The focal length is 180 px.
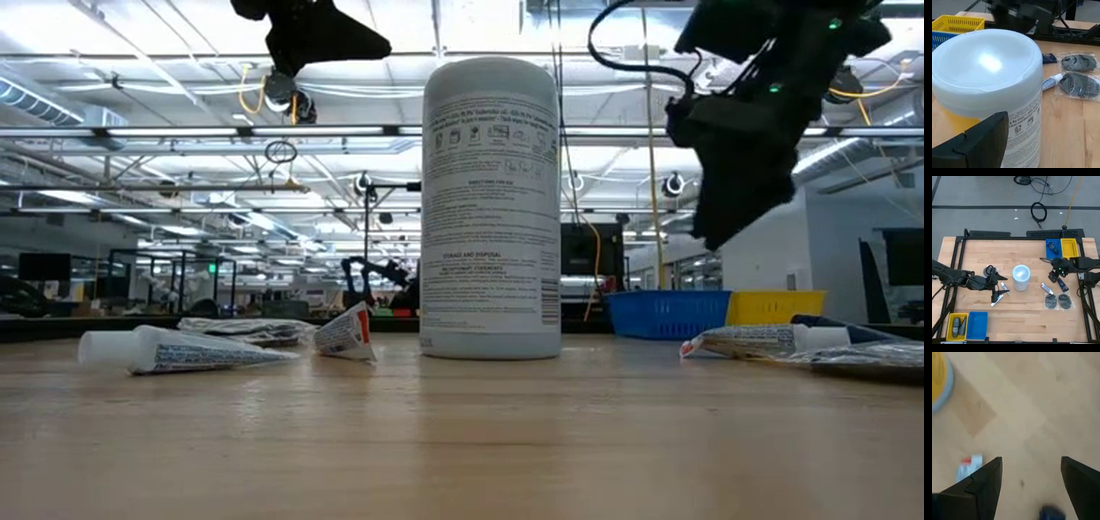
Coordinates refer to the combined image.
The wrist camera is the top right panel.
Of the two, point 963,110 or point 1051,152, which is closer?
point 963,110

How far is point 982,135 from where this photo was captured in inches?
2.96

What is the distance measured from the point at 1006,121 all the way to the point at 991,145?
0.019m

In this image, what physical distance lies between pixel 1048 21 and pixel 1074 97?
7.18 inches

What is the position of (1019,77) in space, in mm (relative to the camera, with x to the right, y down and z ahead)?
(3, -5, 152)

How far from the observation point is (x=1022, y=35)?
0.197 meters

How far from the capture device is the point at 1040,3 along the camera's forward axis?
1.696 feet

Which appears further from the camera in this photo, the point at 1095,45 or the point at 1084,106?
the point at 1095,45

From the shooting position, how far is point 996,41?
0.632 ft

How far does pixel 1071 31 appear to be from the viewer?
23.47 inches

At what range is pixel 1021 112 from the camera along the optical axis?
0.170 m

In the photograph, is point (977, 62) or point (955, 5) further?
point (955, 5)

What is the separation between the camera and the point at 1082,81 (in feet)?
1.407

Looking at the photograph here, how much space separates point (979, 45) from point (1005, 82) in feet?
0.202

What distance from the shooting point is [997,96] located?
14.7 centimetres

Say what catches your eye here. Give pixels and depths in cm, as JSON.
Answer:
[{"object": "cylinder", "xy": [987, 87], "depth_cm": 14.6}]

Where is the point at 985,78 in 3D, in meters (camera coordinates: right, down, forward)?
(-0.024, -0.004, 0.155)

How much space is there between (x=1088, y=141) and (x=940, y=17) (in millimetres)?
576
